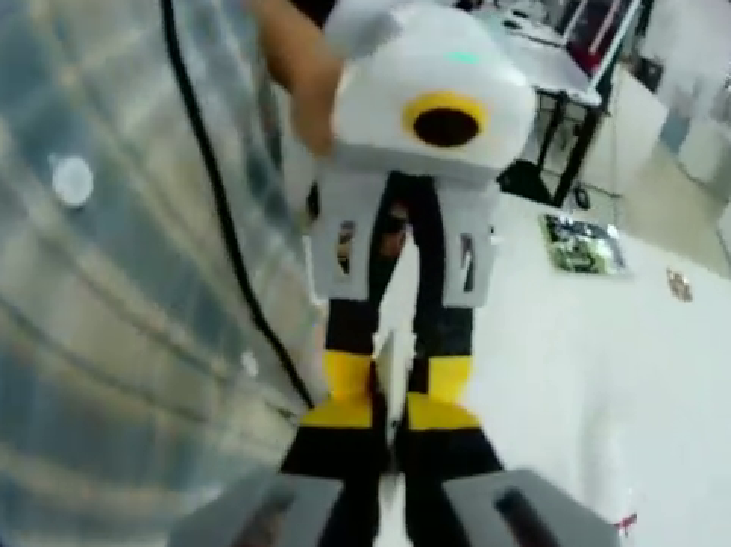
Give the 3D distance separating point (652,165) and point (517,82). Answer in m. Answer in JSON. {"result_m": 3.260}
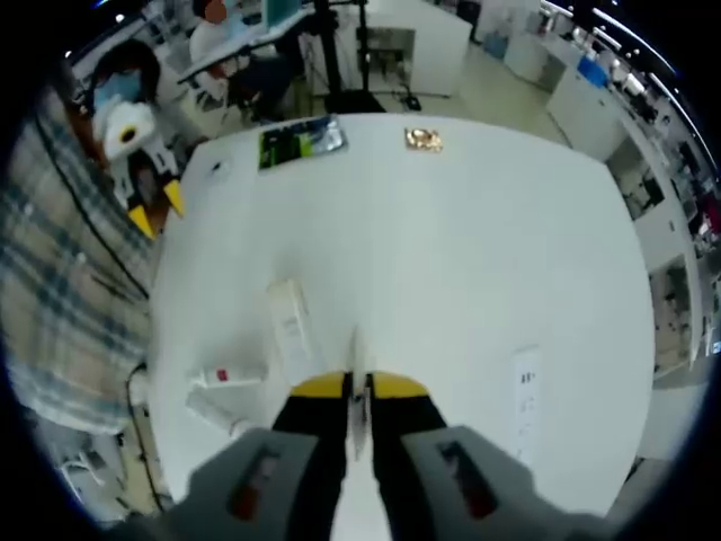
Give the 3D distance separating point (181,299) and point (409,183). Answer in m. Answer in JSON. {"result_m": 0.392}
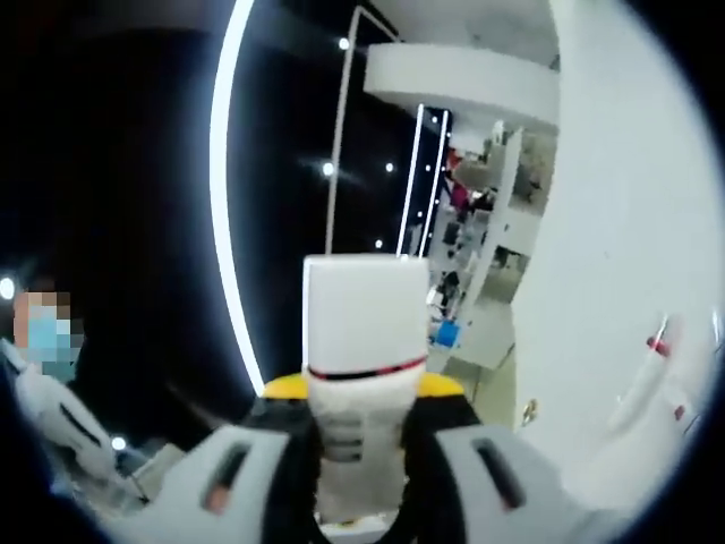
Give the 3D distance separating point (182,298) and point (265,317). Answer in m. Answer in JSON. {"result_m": 1.106}
